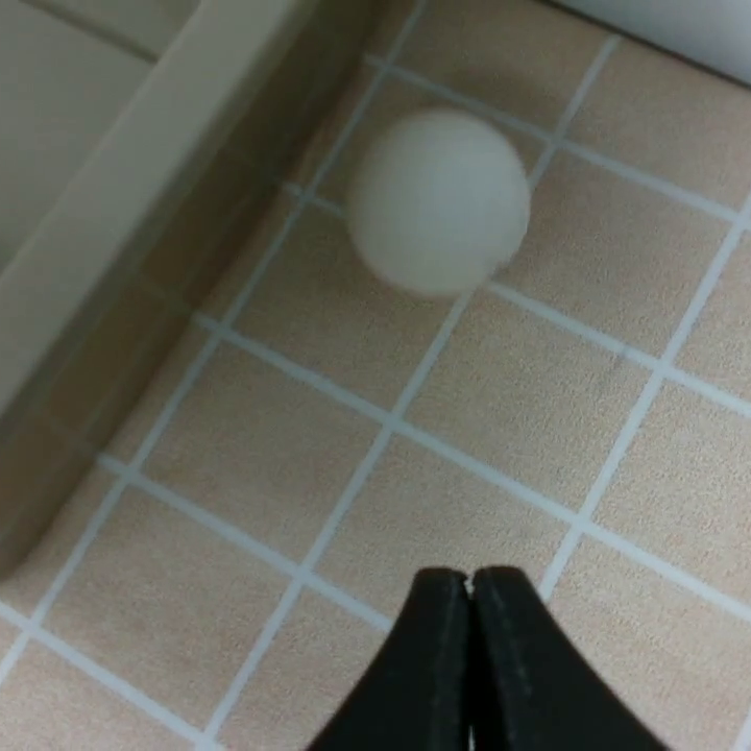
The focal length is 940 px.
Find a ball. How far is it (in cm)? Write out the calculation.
Position in the image: (439, 225)
Edge pixels: (398, 286), (481, 120)
Size in pixels = √((481 − 398)² + (286 − 120)²) = 186 px
True size ≈ 4.4 cm
Distance = focal length × true size ÷ size in pixels = 940 × 4.4 ÷ 186 = 22.2 cm
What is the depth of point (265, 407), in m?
0.213
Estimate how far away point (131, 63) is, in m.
0.238
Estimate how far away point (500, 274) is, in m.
0.215
